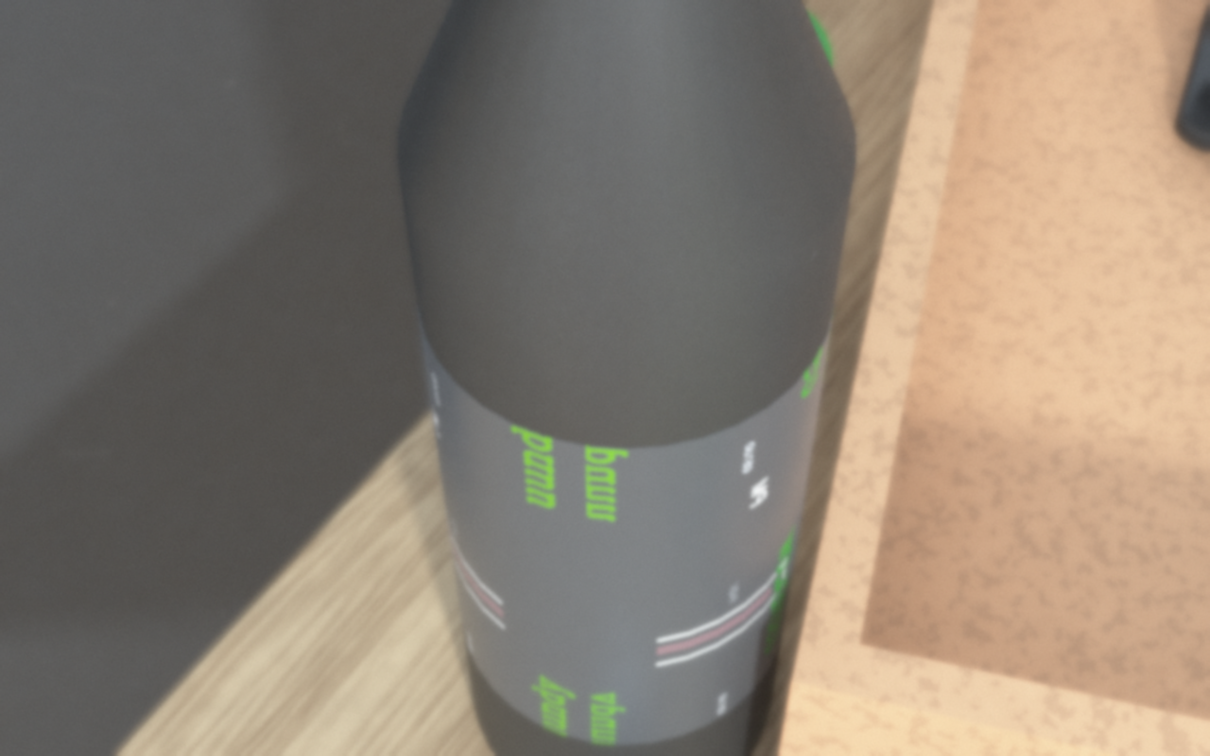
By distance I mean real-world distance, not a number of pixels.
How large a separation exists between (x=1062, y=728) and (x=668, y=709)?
0.266 feet

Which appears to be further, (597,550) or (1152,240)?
(1152,240)

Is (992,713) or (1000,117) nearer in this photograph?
(992,713)

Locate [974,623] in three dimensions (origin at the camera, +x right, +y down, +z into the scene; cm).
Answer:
(9.4, 6.2, 42.4)

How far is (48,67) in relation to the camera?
556mm

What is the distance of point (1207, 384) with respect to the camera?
0.472 meters

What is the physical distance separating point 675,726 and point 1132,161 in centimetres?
26.7

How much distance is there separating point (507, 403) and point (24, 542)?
440mm

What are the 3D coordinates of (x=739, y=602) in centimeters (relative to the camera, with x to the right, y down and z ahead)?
(2.7, 4.5, 33.4)

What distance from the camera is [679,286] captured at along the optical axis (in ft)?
0.823

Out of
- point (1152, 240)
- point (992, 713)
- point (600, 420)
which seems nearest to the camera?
point (600, 420)

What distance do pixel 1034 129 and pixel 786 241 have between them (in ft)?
1.012

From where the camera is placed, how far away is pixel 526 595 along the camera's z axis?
1.072 ft

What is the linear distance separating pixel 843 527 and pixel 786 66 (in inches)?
5.38

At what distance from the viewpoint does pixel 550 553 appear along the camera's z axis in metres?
0.310

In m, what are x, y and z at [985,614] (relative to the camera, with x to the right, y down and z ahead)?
(0.097, 0.060, 0.426)

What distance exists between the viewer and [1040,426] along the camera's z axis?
463 mm

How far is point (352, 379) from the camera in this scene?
2.718 feet

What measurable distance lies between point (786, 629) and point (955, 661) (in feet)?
0.141

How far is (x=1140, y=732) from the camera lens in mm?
326

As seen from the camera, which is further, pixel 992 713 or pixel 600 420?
pixel 992 713

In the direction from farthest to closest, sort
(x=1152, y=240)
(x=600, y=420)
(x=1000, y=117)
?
(x=1000, y=117) > (x=1152, y=240) > (x=600, y=420)

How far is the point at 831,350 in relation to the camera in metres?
0.487
